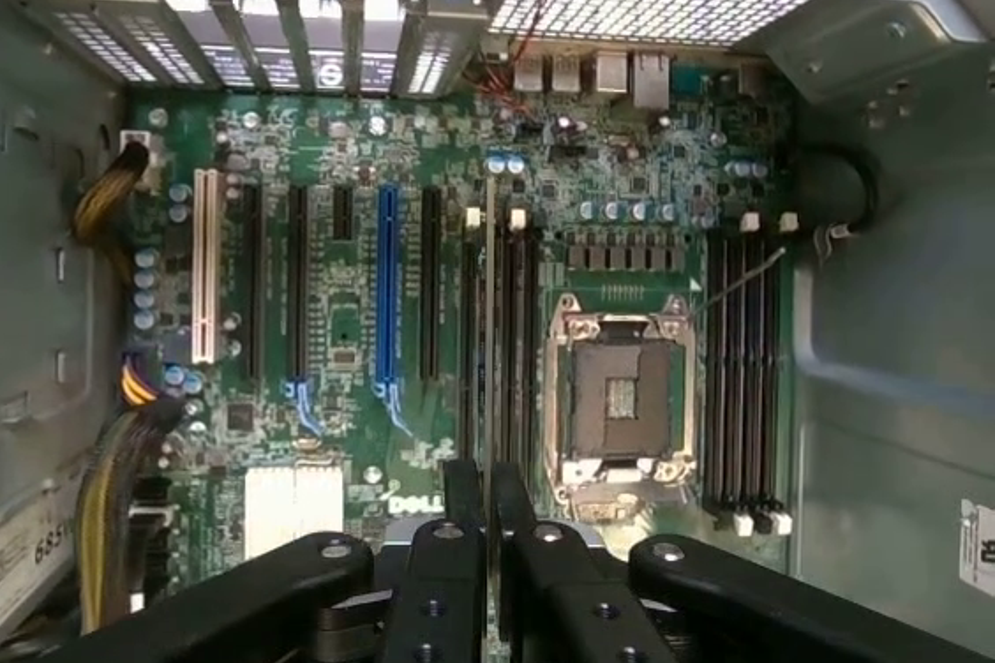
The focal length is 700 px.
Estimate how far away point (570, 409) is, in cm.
33.7
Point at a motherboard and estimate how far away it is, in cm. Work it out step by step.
Pixel: (389, 290)
Edges: (130, 336), (786, 313)
Size in pixels = √((786 − 130)² + (336 − 313)²) = 656 px
Actual size ≈ 31.6 cm
Depth = focal length × actual size ÷ size in pixels = 700 × 31.6 ÷ 656 = 33.7 cm
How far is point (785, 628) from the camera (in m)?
0.083
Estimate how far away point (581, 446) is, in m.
0.336
